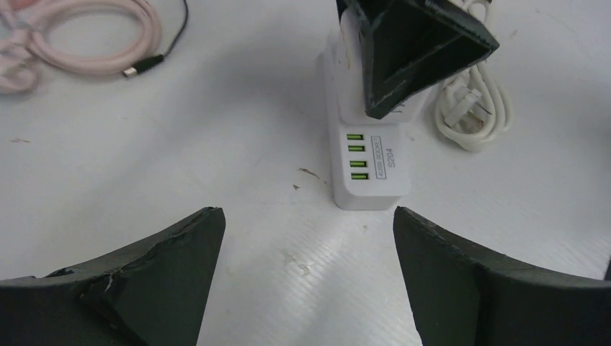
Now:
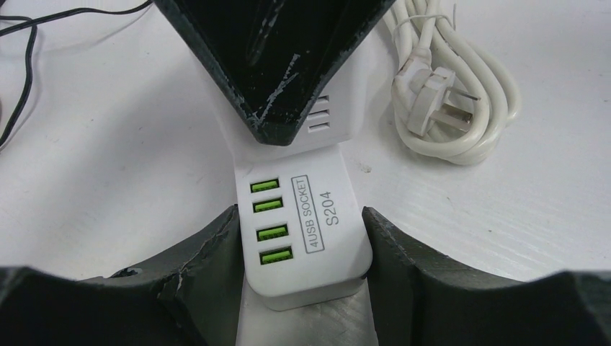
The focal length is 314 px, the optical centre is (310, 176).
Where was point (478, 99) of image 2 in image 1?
[490, 114]
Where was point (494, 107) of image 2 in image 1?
[497, 121]
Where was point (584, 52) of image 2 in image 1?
[560, 99]
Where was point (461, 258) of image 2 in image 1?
[455, 201]
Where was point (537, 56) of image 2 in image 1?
[531, 93]
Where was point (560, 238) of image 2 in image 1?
[510, 204]
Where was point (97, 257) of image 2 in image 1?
[247, 151]
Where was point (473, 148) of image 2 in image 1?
[478, 142]
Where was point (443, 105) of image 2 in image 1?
[467, 111]
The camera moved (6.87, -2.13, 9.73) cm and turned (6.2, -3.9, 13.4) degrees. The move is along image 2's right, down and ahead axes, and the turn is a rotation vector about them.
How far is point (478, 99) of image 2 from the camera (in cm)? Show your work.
In image 1: (490, 114)
Lens distortion: small
With the camera's turn undone = (490, 114) rotated by (-6.2, 3.9, -13.4) degrees = (499, 104)
Shift in x = 499 - 478 = 21 px
Pixels from centre = 499 - 310 = 189 px
Depth = (focal length · move right - pixels from centre · move ahead) / shift = (314 · 6.87 - 189 · 9.73) / 21 = (2157.18 - 1838.97) / 21 = 318.21 / 21 = 15.2 cm
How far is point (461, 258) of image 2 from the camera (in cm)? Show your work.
In image 1: (455, 201)
Lens distortion: small
With the camera's turn undone = (455, 201) rotated by (-6.2, 3.9, -13.4) degrees = (489, 198)
Shift in y = 198 - 258 = -60 px
Pixels from centre = 198 - 176 = 22 px
Depth = (focal length · move down - pixels from centre · move ahead) / shift = (314 · (-2.13) - 22 · 9.73) / (-60) = (-668.82 - 214.06) / (-60) = -882.88 / (-60) = 14.7 cm
